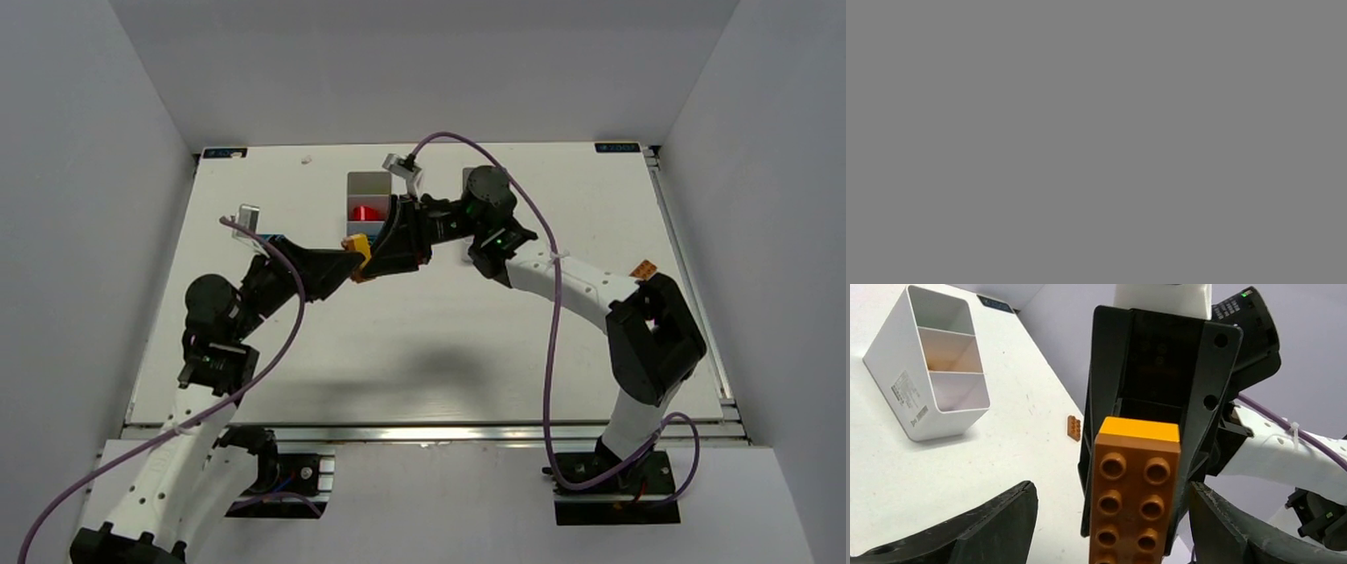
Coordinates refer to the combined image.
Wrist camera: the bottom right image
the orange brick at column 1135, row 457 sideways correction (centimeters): 1.0 to the right
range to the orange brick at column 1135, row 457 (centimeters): 12.6
